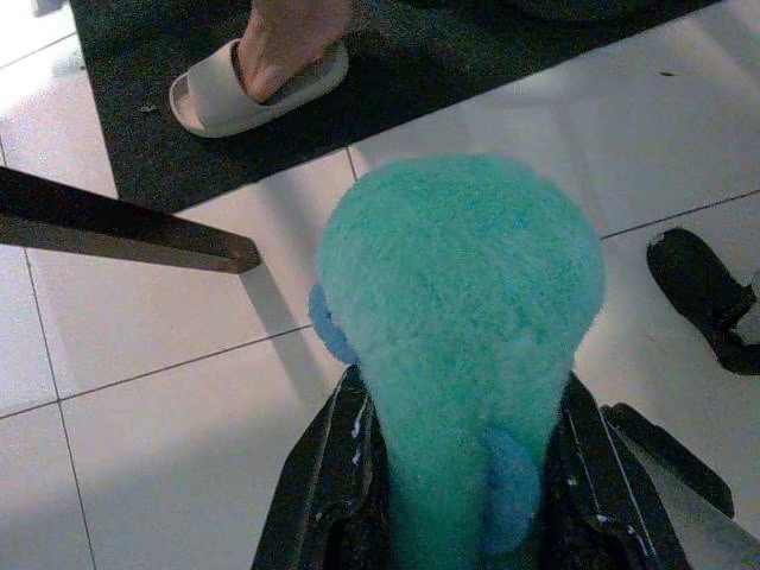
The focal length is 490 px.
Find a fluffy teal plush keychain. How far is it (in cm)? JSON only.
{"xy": [460, 287], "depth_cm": 6.9}
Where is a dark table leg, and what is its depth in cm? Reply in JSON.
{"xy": [45, 214], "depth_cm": 36.6}
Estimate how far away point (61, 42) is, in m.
0.81
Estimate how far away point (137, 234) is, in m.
0.46
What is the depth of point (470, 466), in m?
0.07
